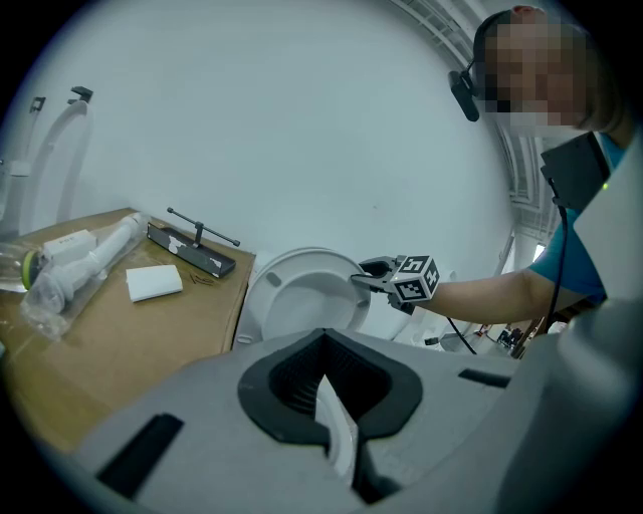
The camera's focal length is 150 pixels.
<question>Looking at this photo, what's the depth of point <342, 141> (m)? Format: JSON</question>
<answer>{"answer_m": 0.522}</answer>
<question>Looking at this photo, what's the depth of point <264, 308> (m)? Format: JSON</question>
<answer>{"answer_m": 0.367}</answer>
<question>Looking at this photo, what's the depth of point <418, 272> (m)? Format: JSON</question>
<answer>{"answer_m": 0.245}</answer>
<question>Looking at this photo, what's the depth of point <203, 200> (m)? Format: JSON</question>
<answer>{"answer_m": 0.451}</answer>
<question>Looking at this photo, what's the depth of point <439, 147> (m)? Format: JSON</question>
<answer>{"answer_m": 0.649}</answer>
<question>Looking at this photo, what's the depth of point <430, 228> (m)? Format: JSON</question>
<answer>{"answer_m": 0.792}</answer>
